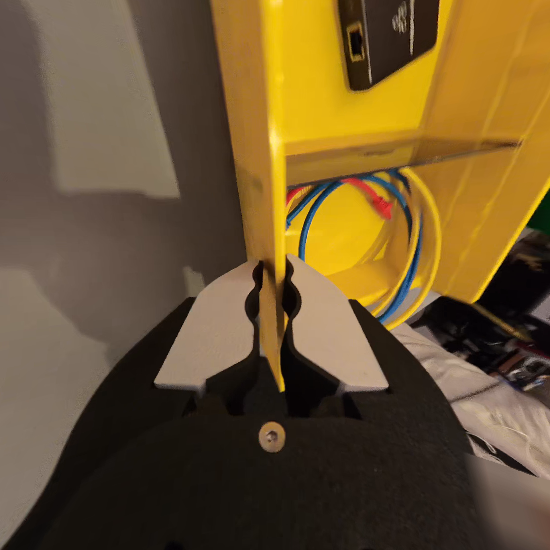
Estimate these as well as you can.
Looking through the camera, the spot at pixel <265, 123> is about 8.5 cm away.
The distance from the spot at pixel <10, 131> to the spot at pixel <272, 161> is 13.9 cm.
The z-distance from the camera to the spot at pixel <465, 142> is 18.9 cm.
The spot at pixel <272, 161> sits 8.9 cm from the camera.
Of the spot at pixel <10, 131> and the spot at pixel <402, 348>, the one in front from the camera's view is the spot at pixel <402, 348>.
